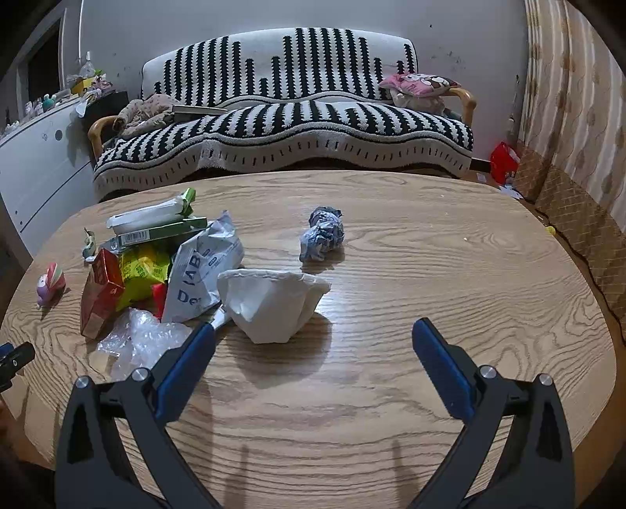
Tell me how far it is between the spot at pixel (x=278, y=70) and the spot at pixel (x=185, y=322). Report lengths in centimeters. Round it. 127 cm.
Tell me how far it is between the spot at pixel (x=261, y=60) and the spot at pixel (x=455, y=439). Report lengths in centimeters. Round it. 146 cm.
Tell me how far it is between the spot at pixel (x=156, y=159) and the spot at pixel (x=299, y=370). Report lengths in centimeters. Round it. 87 cm.
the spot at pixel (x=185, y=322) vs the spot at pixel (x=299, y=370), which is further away The spot at pixel (x=185, y=322).
